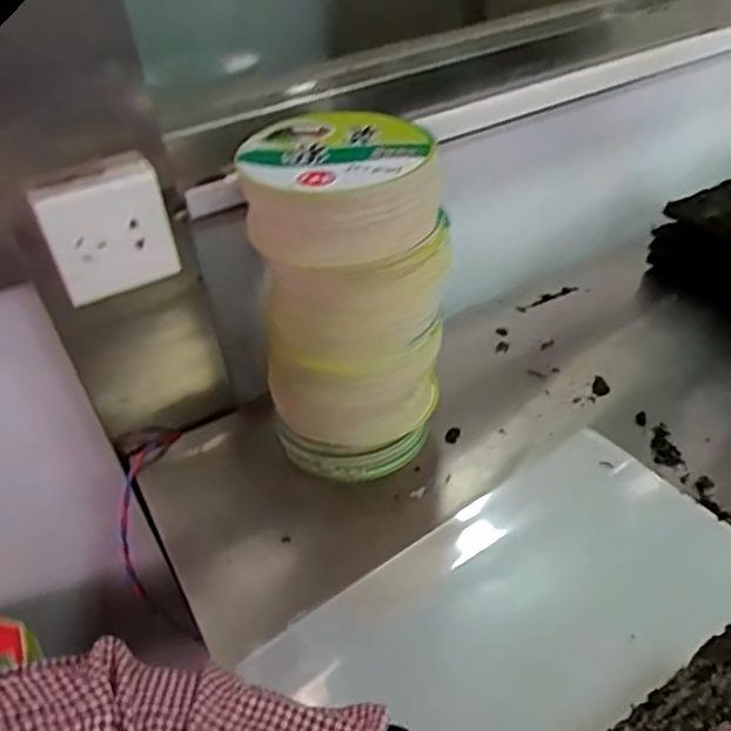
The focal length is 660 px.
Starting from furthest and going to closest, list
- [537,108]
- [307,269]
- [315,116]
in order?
[537,108], [315,116], [307,269]

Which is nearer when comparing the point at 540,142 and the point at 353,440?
the point at 353,440

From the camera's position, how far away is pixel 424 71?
625mm

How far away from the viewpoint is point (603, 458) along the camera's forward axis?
0.557 metres

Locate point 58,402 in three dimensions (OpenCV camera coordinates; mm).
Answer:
(-267, 32, 570)

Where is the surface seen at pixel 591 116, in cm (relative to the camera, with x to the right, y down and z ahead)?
(25.2, -27.7, 73.2)

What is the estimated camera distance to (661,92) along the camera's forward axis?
30.74 inches

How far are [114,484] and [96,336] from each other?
0.184 metres

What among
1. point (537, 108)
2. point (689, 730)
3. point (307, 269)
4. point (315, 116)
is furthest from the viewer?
point (537, 108)

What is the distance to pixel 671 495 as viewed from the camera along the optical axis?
0.517 m

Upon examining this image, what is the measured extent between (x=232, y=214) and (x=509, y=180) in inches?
12.55

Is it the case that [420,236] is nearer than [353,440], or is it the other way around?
[420,236]

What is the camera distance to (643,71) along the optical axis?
73.0 cm

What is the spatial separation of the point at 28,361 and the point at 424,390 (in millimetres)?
329

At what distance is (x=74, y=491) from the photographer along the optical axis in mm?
611

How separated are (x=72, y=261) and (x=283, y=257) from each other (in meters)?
0.163

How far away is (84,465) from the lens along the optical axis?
60.5 centimetres

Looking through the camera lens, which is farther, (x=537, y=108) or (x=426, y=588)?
(x=537, y=108)

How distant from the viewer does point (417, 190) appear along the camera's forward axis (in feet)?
1.439

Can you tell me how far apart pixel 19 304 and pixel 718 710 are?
20.83 inches

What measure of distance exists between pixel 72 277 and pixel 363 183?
0.237 meters

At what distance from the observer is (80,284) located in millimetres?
505

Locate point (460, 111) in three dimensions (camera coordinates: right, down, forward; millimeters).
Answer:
(93, -249, 643)
